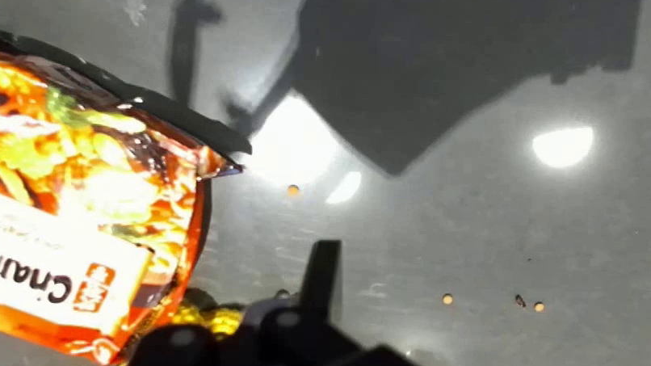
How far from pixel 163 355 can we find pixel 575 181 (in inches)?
11.00

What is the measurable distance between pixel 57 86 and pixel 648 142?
0.304 m

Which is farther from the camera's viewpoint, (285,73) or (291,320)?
(285,73)

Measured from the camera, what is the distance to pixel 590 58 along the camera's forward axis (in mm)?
305

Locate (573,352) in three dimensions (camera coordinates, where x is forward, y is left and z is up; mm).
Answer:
(354, -156, -107)

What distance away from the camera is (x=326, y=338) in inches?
4.28

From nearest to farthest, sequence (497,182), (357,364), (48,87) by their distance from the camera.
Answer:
1. (357,364)
2. (48,87)
3. (497,182)

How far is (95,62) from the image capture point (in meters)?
0.315

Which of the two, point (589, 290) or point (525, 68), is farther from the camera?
point (589, 290)

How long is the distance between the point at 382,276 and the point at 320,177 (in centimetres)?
7.0

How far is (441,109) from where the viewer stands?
1.037ft

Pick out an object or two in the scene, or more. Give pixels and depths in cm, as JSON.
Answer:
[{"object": "red-orange noodle packet", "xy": [31, 186], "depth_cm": 29.2}]

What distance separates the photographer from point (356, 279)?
1.128ft

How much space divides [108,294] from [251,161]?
0.321 feet

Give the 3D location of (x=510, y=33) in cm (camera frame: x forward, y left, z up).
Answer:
(30.4, -9.7, 7.8)

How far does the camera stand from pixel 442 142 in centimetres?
32.1

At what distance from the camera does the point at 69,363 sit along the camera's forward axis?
36.1 centimetres

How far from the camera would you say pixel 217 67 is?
1.030ft
